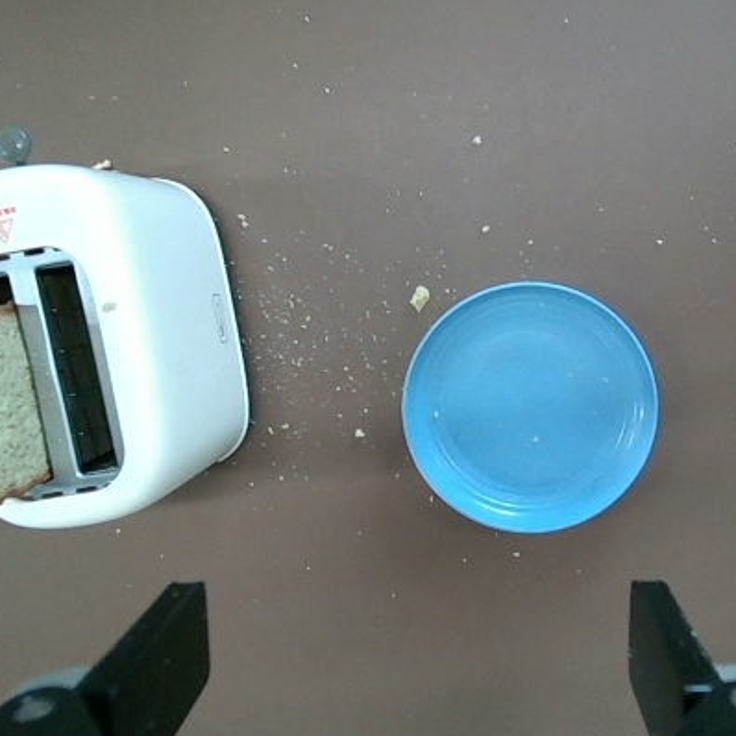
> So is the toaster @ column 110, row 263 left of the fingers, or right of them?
left
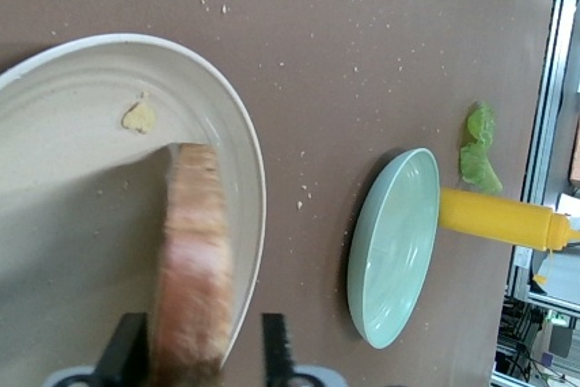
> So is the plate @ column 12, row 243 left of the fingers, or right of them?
left
